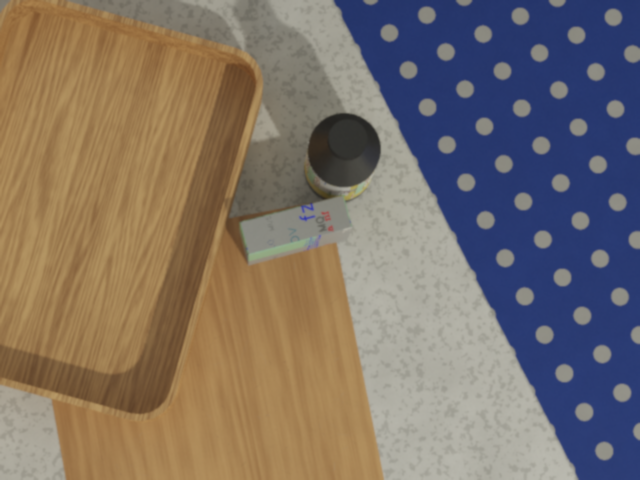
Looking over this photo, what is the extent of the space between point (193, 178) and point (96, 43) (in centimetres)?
14.2

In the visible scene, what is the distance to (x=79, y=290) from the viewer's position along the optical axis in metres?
1.426

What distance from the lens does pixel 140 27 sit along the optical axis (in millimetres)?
1415

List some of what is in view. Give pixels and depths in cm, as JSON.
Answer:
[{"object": "bottle", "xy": [341, 156], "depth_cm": 131.4}]

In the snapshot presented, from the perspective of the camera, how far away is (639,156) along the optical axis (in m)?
2.137

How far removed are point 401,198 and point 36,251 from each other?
309 millimetres

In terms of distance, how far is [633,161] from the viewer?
2136 mm

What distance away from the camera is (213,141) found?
1.447 meters

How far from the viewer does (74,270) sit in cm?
142.8

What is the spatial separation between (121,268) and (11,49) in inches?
8.23

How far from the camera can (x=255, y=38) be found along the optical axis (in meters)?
1.465

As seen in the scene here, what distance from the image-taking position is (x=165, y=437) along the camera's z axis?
141.6 centimetres

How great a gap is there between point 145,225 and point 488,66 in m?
0.819

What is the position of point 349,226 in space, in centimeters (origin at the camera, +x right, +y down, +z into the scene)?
(2.4, -1.1, 137.5)

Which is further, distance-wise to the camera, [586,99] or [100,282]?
[586,99]

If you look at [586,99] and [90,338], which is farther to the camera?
[586,99]

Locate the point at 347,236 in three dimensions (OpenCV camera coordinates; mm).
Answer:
(23, -3, 1424)
